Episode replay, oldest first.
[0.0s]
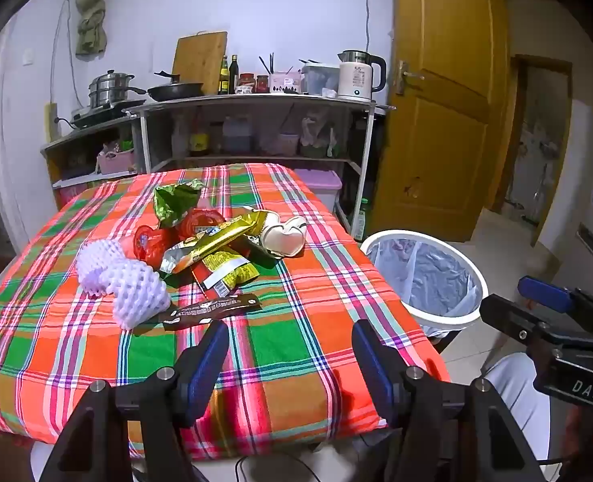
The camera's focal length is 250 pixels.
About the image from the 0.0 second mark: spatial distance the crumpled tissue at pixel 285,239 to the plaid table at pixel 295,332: 107 mm
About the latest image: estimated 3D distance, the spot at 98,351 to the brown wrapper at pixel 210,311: 116 mm
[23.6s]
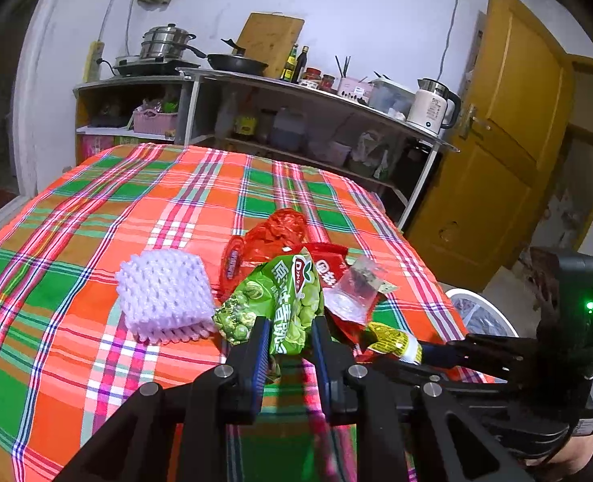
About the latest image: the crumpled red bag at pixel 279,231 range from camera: 207 mm
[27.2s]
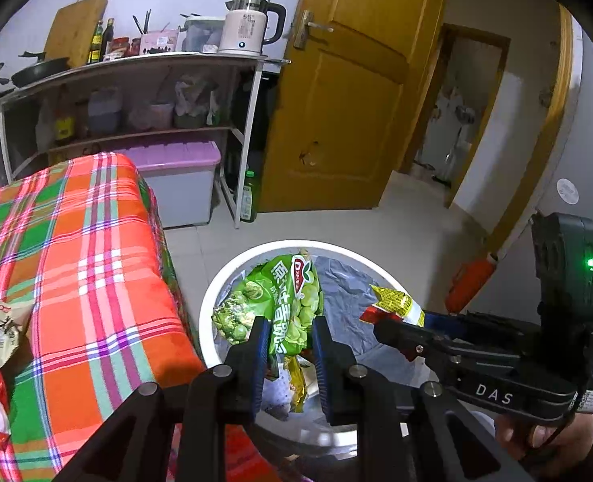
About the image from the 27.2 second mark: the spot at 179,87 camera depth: 757 mm
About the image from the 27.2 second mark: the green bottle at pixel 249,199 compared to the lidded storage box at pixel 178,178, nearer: The lidded storage box
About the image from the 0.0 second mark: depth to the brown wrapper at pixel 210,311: 205 mm
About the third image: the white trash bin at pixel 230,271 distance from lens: 255 mm
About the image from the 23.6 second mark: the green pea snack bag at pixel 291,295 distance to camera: 124 mm
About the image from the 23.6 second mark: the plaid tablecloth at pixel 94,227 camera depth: 201 mm
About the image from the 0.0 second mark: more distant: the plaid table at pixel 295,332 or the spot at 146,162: The spot at 146,162
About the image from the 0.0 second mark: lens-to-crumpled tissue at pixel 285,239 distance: 272 mm
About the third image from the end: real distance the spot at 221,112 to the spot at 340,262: 1249 mm
